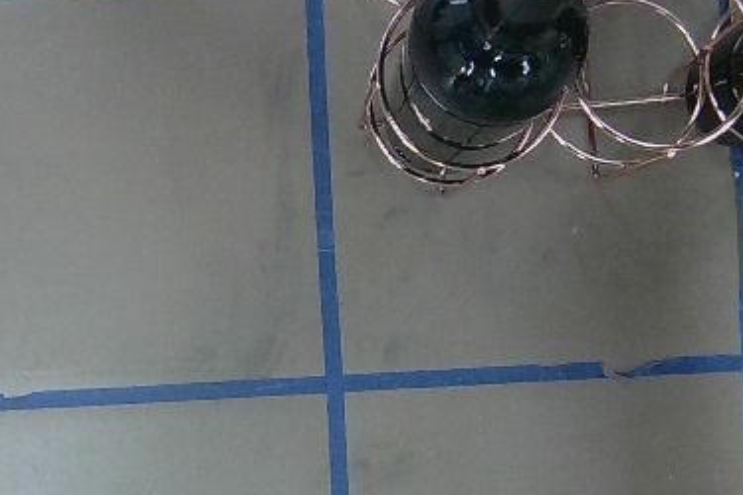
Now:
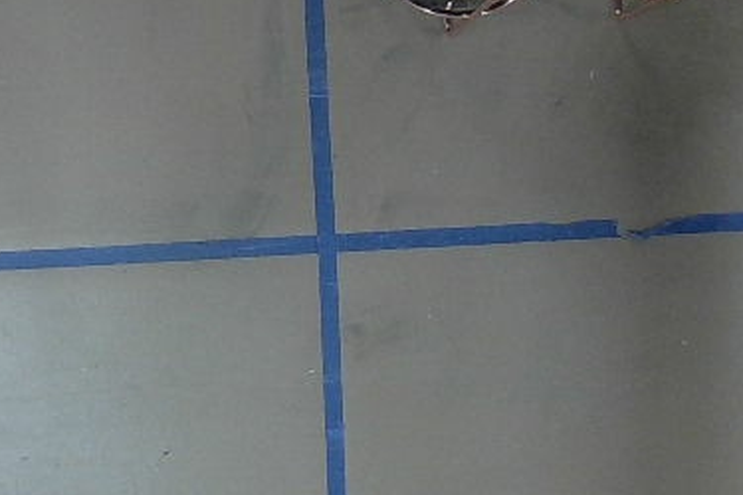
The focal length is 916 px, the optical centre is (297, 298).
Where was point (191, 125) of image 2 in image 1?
[210, 276]
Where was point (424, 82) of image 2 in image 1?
[422, 237]
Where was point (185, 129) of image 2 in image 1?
[205, 280]
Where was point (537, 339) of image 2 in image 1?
[533, 474]
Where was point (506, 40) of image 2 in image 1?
[495, 200]
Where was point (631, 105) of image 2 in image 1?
[611, 258]
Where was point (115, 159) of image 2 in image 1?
[141, 307]
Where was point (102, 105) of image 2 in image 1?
[130, 259]
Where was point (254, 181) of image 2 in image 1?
[268, 326]
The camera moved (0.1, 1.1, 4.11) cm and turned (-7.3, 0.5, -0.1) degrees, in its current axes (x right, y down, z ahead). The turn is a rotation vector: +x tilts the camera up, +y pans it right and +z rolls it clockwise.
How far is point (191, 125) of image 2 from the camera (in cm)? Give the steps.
In image 1: (210, 276)
Lens distortion: small
With the camera's turn undone = (210, 276) rotated by (7.3, -0.5, 0.1) degrees = (201, 158)
Disparity in y = 158 - 125 = 33 px
Pixels from centre = 158 - 298 = -140 px
Depth = (focal length * move down - pixels from centre * move ahead) / disparity = (916 * 1.1 - (-140) * 4.11) / 33 = (1007.6 - (-575.4)) / 33 = 1583 / 33 = 48.0 cm
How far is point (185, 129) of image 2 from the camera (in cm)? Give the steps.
In image 1: (205, 280)
Lens distortion: small
With the camera's turn undone = (205, 280) rotated by (7.3, -0.5, 0.1) degrees = (196, 162)
Disparity in y = 162 - 129 = 33 px
Pixels from centre = 162 - 298 = -136 px
Depth = (focal length * move down - pixels from centre * move ahead) / disparity = (916 * 1.1 - (-136) * 4.11) / 33 = (1007.6 - (-558.96)) / 33 = 1566.56 / 33 = 47.5 cm
